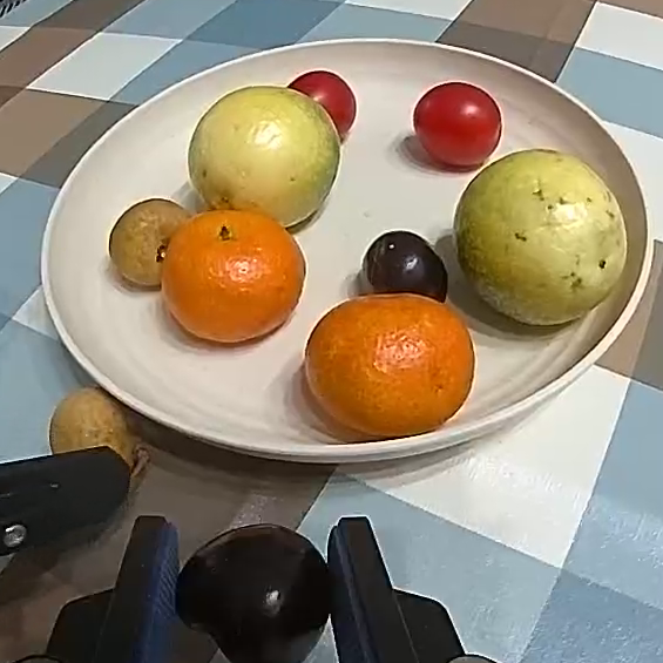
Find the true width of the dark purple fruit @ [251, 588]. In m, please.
0.026 m
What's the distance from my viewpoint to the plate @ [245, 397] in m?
0.206 m
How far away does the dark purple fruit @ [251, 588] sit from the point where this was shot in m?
0.116 m
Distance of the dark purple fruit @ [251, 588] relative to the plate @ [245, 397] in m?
0.094 m
